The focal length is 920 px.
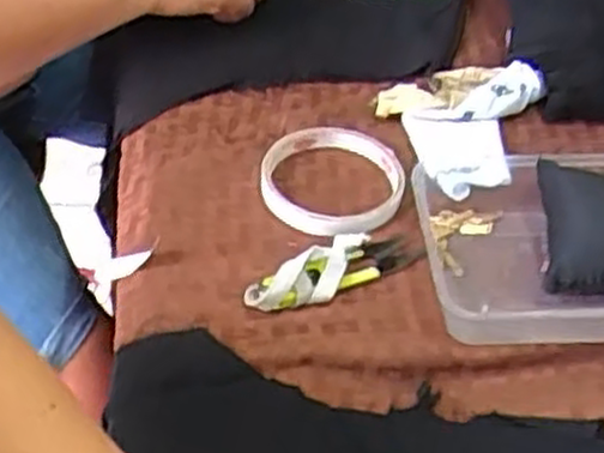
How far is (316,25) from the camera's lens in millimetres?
699

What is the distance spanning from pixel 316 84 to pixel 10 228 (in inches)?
11.20

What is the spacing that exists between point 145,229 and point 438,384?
18.6cm

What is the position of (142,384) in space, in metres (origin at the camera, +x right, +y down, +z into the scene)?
(-0.080, 0.079, 0.456)

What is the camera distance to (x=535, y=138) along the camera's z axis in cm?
62.2

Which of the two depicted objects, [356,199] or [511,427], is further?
[356,199]

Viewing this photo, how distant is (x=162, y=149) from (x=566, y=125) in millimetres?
263

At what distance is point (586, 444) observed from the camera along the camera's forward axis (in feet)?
1.49

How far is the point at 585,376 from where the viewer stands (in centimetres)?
49.2

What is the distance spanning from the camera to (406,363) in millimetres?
478

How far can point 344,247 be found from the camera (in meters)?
0.51

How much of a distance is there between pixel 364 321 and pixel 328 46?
0.27 m

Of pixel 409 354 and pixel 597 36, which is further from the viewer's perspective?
pixel 597 36

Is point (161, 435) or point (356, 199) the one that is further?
point (356, 199)

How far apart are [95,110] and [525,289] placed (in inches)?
20.99

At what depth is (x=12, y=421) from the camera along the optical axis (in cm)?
33.2

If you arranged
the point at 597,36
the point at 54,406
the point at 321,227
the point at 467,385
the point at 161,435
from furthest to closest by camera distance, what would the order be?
the point at 597,36 > the point at 321,227 > the point at 467,385 > the point at 161,435 > the point at 54,406

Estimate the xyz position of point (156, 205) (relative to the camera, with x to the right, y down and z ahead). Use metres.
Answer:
(-0.085, -0.012, 0.538)

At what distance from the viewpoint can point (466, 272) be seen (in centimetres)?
52.1

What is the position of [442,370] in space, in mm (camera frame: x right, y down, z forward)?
(73, 75, 478)

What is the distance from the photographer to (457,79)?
615mm

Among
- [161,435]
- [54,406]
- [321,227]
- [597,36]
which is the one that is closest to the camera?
[54,406]

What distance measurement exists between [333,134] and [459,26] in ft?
0.54
